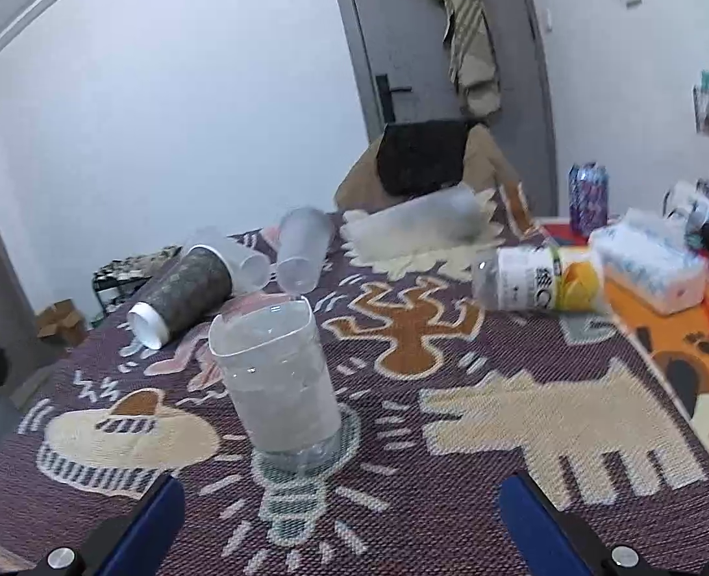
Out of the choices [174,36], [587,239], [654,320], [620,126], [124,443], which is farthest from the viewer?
[174,36]

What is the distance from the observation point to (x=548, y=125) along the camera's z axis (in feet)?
5.491

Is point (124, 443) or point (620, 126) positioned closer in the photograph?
point (124, 443)

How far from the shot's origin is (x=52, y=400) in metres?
0.357

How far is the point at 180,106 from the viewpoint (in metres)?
1.767

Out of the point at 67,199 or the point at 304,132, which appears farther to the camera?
the point at 67,199

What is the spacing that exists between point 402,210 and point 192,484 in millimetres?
452

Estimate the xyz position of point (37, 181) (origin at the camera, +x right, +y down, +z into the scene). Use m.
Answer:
(-2.006, -0.807, 1.915)

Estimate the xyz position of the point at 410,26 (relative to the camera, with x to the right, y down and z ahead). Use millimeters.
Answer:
(263, -1231, 1549)

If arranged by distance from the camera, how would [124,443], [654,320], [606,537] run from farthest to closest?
[654,320]
[124,443]
[606,537]

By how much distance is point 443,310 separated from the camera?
0.410m

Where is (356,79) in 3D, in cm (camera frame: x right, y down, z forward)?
(1.8, -98.3, 168.5)

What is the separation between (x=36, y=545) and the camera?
191mm

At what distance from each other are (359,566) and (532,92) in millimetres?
2011

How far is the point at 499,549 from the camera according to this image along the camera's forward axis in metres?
0.168

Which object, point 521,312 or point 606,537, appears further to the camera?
point 521,312

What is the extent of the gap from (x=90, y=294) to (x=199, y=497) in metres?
2.618

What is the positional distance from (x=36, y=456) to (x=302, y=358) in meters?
0.326

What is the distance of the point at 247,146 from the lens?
1.852 metres

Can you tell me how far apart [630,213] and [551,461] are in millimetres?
342

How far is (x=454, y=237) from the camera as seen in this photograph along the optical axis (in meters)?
0.568

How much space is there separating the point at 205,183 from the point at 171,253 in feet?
1.325

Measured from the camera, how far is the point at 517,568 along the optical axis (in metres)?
0.154
